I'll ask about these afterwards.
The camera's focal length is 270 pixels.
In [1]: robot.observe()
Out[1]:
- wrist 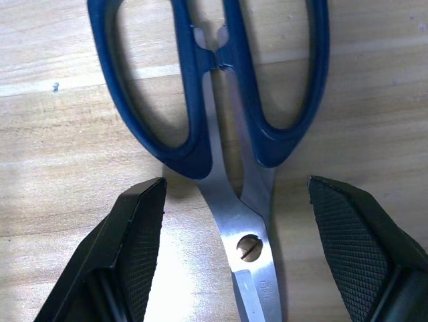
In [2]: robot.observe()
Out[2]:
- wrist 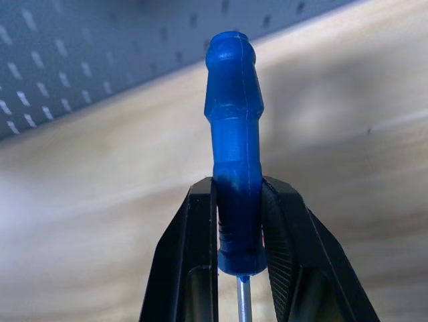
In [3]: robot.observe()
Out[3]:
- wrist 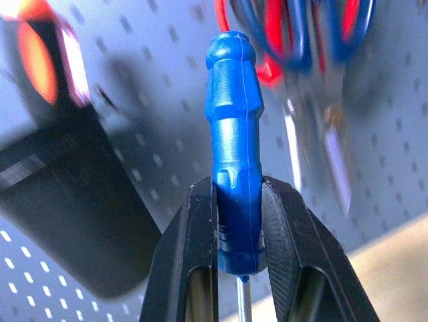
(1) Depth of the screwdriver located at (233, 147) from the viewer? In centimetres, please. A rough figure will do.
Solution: Its depth is about 9 centimetres.
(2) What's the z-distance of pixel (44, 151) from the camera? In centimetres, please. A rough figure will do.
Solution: Its depth is about 14 centimetres.
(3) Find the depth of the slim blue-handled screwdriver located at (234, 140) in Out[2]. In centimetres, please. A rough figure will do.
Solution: I'd estimate 9 centimetres.
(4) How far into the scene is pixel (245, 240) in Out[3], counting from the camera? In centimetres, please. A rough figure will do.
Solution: Pixel (245, 240) in Out[3] sits about 9 centimetres away.
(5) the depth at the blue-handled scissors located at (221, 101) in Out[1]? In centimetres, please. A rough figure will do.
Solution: 10 centimetres or so.
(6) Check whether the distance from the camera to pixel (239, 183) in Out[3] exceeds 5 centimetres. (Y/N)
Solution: Y
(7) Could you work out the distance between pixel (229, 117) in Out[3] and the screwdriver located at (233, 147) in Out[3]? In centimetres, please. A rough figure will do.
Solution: It comes to 1 centimetre.
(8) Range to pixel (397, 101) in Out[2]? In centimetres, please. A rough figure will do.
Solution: Around 15 centimetres.
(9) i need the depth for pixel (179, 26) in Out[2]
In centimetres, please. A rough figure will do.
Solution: The camera is 21 centimetres from pixel (179, 26) in Out[2].
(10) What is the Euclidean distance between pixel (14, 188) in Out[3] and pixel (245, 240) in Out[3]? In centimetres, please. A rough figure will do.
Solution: Somewhere around 13 centimetres.
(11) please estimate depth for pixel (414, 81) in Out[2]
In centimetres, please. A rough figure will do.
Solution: Somewhere near 15 centimetres.
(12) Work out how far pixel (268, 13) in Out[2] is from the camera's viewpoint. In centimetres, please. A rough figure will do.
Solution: 20 centimetres or so.
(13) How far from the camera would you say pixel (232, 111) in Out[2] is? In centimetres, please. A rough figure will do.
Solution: It's about 9 centimetres away.
